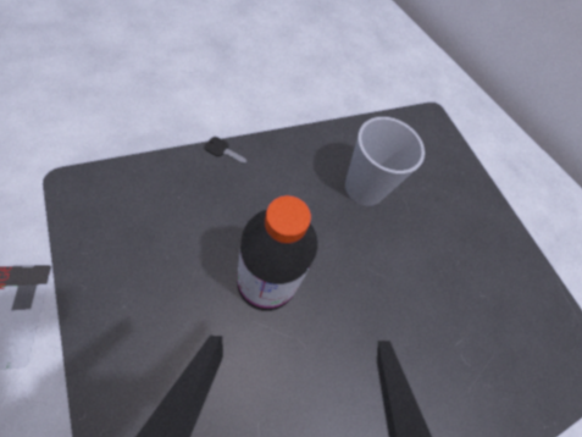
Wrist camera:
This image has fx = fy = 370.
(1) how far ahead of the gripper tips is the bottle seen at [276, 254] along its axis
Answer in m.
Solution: About 0.12 meters.
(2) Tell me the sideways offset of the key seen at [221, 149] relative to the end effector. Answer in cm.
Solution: 12 centimeters to the left.
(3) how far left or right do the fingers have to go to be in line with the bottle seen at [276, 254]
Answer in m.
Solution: 0.03 meters to the left.
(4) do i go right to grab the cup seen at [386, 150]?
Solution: Yes.
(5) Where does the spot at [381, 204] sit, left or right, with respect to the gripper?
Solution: Right.
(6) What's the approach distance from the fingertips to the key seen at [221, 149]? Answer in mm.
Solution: About 309 millimeters.
